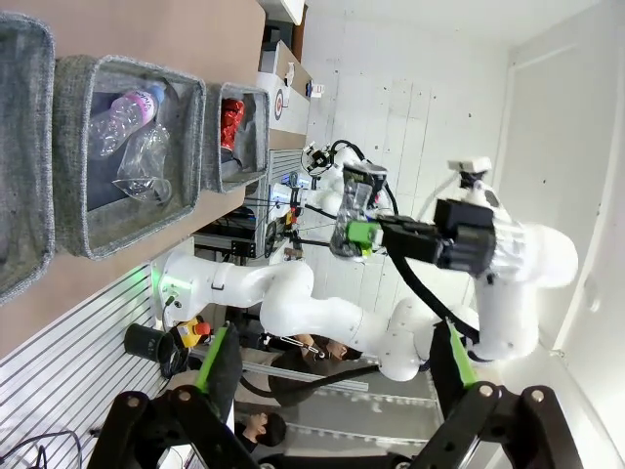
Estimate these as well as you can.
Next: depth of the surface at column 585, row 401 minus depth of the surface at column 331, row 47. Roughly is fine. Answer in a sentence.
My estimate is -1.8 metres.
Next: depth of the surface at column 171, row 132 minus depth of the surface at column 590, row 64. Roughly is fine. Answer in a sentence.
My estimate is -1.3 metres.
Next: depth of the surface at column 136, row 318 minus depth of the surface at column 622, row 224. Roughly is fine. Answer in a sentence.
My estimate is -0.7 metres.
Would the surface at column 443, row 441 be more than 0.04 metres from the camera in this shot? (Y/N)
Y.
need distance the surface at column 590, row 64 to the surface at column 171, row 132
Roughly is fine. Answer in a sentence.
That's roughly 2.8 metres.
